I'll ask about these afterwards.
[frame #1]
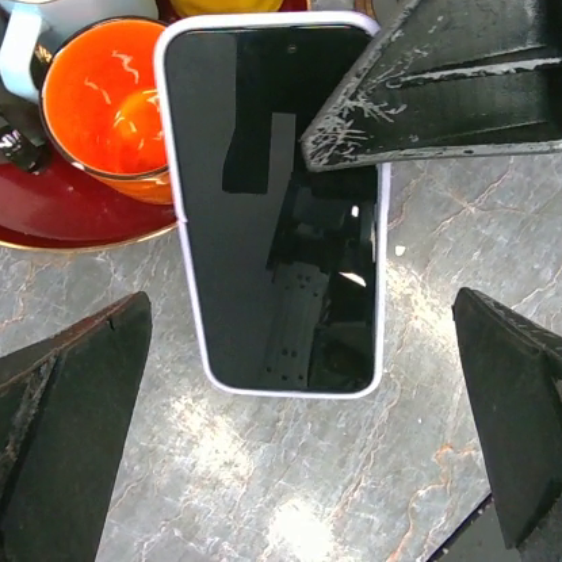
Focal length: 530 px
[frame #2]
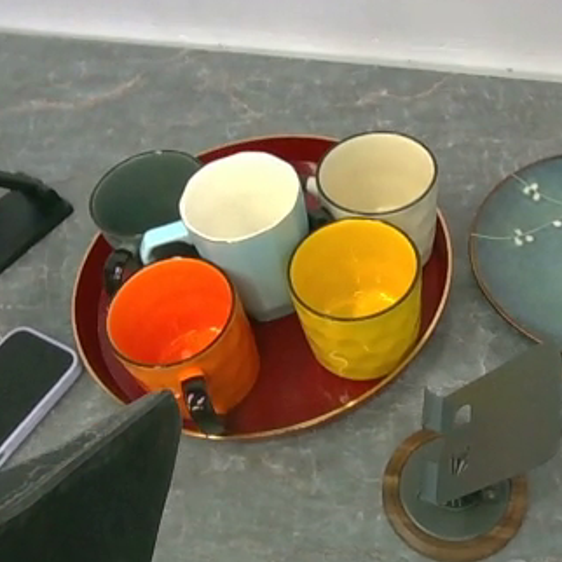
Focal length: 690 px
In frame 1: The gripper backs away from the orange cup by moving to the right.
